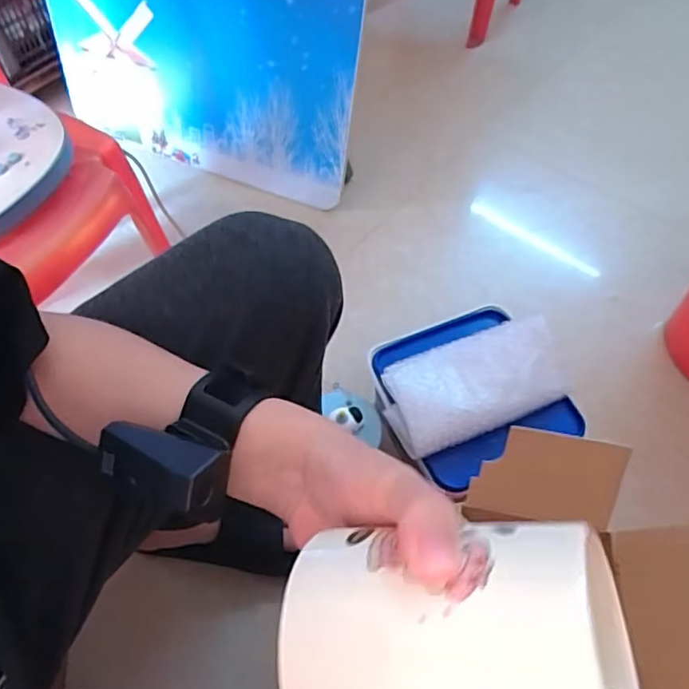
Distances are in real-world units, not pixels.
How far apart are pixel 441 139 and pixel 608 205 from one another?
0.307 metres

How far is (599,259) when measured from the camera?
96.0 centimetres

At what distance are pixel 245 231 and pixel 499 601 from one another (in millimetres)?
266

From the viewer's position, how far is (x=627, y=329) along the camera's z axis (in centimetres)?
89.6

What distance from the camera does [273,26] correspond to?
0.754 meters

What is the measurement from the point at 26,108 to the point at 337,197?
0.517 metres

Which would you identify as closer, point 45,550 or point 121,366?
point 121,366

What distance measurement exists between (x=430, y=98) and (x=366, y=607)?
1105 millimetres

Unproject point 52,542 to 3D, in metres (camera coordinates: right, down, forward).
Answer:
(-0.199, 0.133, 0.369)

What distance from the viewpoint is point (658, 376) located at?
2.799ft

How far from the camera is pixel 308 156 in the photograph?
35.17 inches

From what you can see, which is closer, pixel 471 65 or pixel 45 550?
pixel 45 550

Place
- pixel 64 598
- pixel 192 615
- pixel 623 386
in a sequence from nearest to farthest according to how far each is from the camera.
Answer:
pixel 64 598 < pixel 192 615 < pixel 623 386

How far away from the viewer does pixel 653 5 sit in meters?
1.264

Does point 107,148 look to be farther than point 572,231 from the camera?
No

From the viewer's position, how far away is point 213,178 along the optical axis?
3.210 feet

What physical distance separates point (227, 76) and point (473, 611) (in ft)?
2.774

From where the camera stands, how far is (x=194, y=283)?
366 millimetres

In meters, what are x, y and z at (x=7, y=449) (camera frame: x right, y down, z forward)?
(-0.233, 0.071, 0.366)

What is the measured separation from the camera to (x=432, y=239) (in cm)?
93.9

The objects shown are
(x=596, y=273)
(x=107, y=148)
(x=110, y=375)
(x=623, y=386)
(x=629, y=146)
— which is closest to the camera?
(x=110, y=375)

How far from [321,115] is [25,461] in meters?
0.653

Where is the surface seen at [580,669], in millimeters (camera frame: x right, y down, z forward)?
(63, 89, 176)
